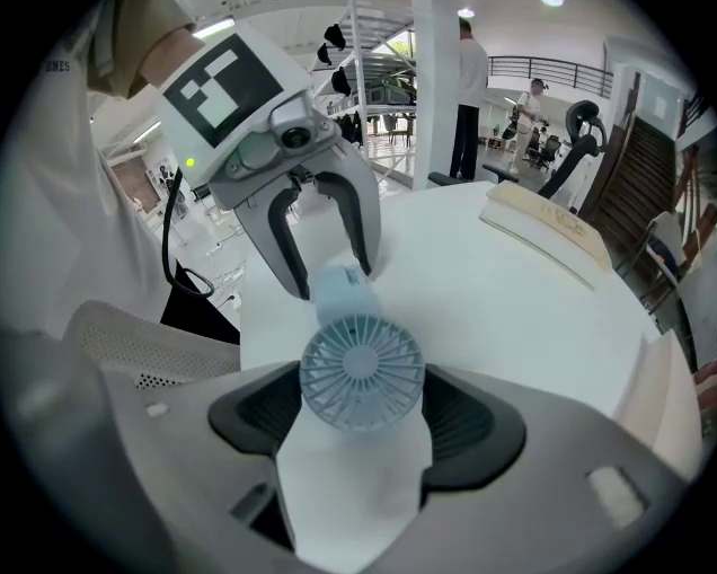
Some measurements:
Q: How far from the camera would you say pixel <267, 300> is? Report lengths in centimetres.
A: About 17.6 cm.
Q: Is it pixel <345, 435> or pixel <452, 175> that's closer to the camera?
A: The closer one is pixel <345, 435>.
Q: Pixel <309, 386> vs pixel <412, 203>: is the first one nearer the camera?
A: Yep
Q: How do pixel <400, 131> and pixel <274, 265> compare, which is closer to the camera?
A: Looks like pixel <274, 265>.
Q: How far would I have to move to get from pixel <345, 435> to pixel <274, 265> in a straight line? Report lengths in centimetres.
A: approx 14.0 cm
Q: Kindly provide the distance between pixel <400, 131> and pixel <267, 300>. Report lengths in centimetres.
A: Approximately 408.4 cm.
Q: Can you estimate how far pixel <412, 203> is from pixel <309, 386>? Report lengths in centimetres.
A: It's about 30.6 cm.
